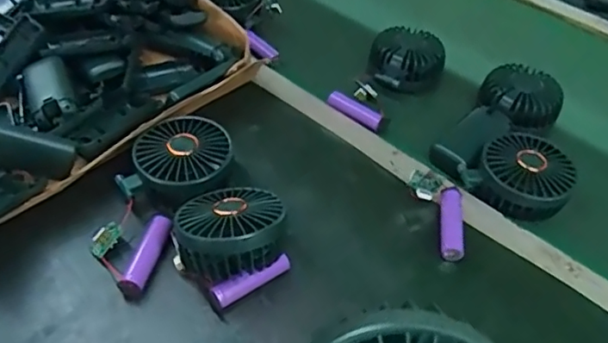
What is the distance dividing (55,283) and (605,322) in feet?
1.450

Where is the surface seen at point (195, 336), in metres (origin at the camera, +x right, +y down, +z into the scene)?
(-0.082, 0.124, 0.418)

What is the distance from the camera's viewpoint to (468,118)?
593mm

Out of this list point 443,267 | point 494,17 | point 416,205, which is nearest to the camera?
point 443,267

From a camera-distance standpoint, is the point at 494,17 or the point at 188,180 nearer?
the point at 188,180

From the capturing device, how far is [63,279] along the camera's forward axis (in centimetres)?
45.6

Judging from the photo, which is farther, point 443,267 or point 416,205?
point 416,205

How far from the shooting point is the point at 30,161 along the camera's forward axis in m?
0.489

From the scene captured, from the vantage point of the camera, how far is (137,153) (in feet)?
1.601

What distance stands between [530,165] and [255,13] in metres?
0.373

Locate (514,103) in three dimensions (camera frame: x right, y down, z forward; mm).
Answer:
(223, -72, 590)

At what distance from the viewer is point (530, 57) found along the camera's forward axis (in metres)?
0.817

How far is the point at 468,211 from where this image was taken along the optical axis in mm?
504

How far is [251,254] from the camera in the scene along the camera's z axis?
0.419 meters

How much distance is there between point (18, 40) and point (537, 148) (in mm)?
540

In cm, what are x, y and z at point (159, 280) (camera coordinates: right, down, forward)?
(-11.8, 8.9, 45.5)

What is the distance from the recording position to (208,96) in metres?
0.565

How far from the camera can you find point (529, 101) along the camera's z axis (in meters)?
0.588

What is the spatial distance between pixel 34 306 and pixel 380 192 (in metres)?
0.310

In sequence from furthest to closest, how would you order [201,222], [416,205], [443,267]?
[416,205]
[443,267]
[201,222]

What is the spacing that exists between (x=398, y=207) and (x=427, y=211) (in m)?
0.029

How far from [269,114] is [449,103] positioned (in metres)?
0.219

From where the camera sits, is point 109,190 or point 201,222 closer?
point 201,222
